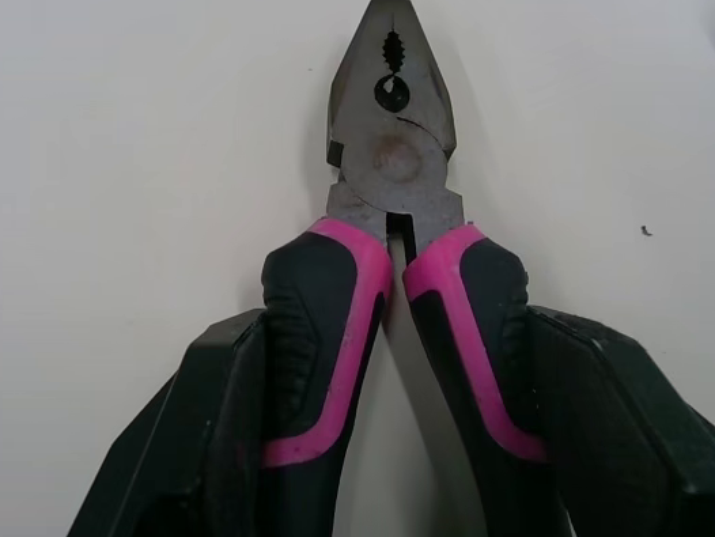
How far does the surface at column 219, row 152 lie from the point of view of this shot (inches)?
Maybe 4.5 inches.

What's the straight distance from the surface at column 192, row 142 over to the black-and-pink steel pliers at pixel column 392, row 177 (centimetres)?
About 4.5 centimetres apart.

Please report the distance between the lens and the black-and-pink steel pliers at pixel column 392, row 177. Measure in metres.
Looks like 0.100 metres.

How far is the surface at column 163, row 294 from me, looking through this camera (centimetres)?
The depth is 10.1 centimetres.

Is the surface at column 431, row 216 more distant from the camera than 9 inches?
No.

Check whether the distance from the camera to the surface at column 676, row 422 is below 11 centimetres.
Yes.

